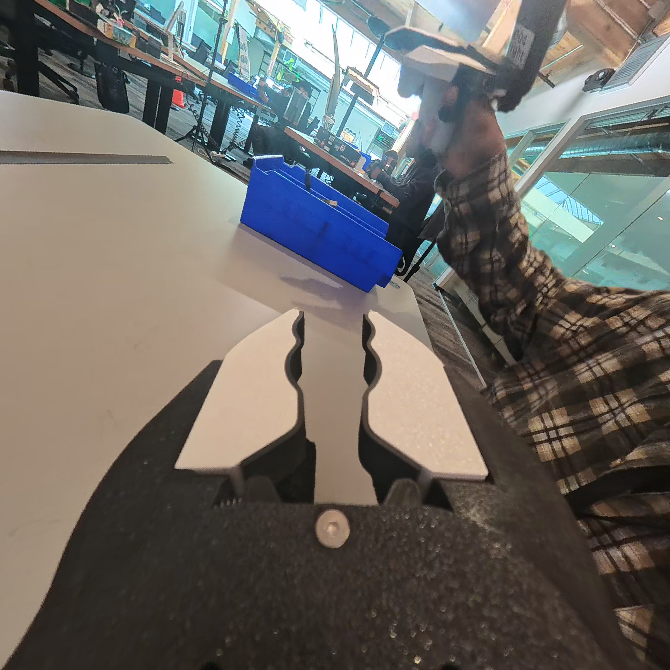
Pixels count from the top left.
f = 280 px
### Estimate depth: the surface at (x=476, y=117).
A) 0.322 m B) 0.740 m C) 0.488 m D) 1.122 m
A) 0.322 m

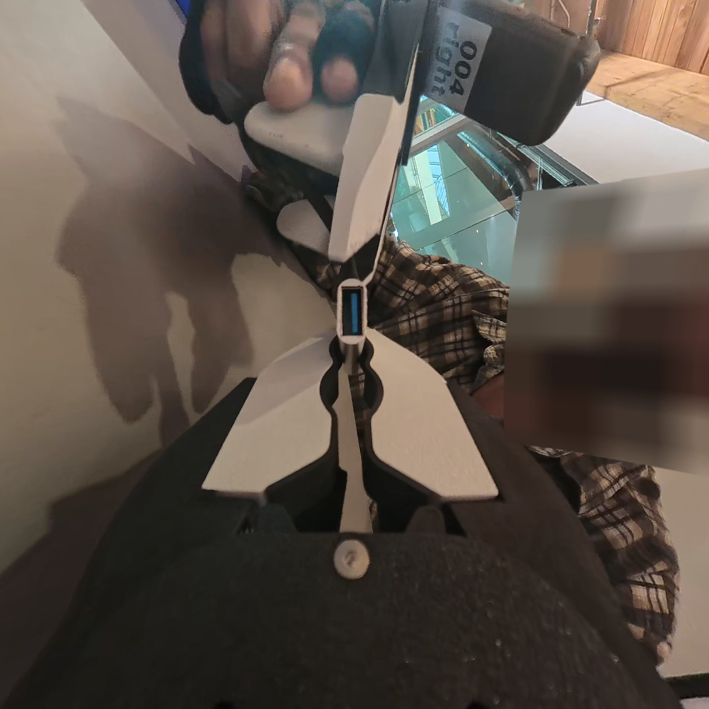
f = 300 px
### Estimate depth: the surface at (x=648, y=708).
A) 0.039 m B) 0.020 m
A) 0.039 m

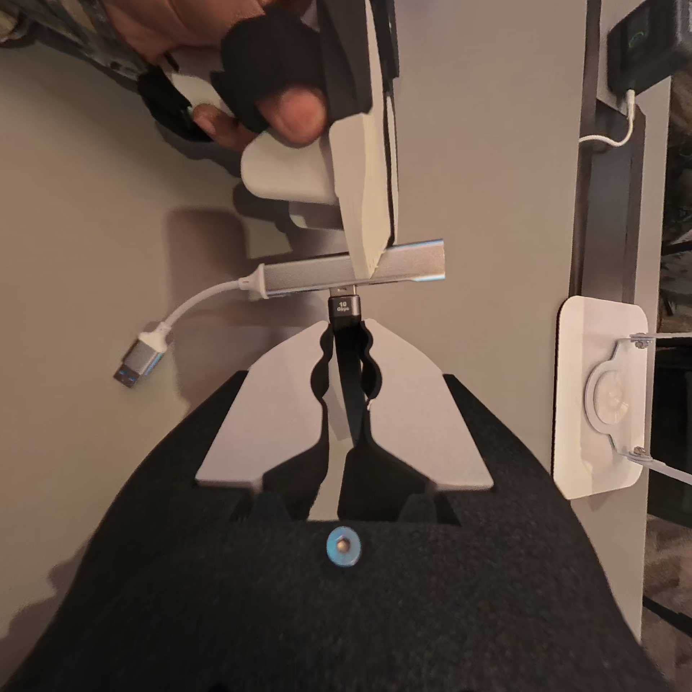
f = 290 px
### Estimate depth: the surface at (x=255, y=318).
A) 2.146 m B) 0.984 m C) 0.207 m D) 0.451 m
C) 0.207 m

